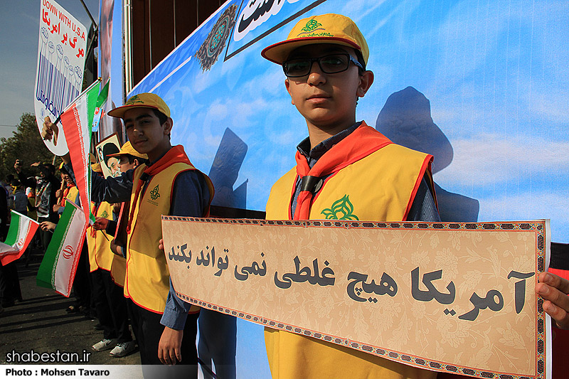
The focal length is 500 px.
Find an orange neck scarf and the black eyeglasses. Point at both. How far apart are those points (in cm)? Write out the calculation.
Orange neck scarf: at (336, 162), depth ≈ 100.0 cm
Black eyeglasses: at (322, 62), depth ≈ 103.2 cm
Offset across the image ≈ 20.9 cm
Depth offset = 103.2 - 100.0 = 3.2 cm
Total distance = √(offset across the image² + depth offset²) = √(20.9² + 3.2²) = 21.1 cm
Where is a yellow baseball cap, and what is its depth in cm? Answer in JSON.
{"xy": [319, 35], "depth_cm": 99.0}
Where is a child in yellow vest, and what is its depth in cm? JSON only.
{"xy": [144, 225], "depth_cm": 169.0}
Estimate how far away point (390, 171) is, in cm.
91.2
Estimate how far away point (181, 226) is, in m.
1.25
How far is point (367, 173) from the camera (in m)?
0.94
